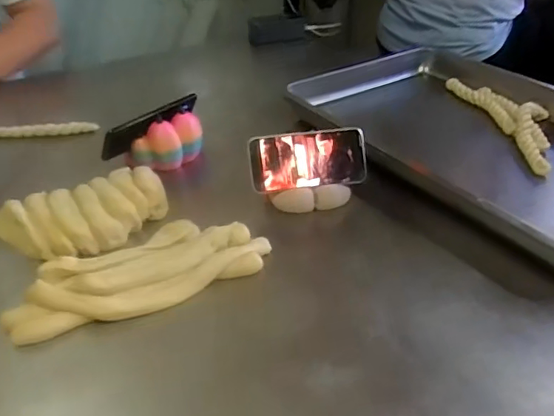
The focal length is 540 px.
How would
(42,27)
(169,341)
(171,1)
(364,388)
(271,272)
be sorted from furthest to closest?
1. (171,1)
2. (42,27)
3. (271,272)
4. (169,341)
5. (364,388)

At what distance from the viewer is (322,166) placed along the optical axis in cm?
72.0

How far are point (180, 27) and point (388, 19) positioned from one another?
68.0 centimetres

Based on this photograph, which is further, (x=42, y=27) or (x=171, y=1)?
(x=171, y=1)

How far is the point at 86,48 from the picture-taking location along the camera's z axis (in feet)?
5.201

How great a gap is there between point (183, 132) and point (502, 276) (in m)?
0.477

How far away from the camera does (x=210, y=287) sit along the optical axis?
22.93 inches

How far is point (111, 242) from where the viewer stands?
64.8 cm

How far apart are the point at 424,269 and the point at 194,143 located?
0.388 m

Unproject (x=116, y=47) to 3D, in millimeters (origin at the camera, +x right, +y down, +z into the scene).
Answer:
(-483, -485, 1636)

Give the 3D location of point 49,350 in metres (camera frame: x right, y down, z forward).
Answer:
(-0.217, 0.136, 0.523)

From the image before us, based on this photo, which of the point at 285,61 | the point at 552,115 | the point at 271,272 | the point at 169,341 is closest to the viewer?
the point at 169,341

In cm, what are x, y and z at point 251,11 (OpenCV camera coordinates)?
(-8.6, -67.5, 184.8)

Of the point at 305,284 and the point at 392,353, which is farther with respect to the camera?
the point at 305,284

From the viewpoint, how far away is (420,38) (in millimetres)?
1418

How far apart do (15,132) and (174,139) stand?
295mm

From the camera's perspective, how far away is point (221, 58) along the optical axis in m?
1.282

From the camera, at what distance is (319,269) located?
59.7 cm

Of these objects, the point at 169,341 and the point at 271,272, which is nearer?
the point at 169,341

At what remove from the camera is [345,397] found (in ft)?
1.546

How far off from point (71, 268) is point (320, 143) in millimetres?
345

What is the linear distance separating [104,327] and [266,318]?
16.1 centimetres

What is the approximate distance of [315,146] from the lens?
72.0 centimetres
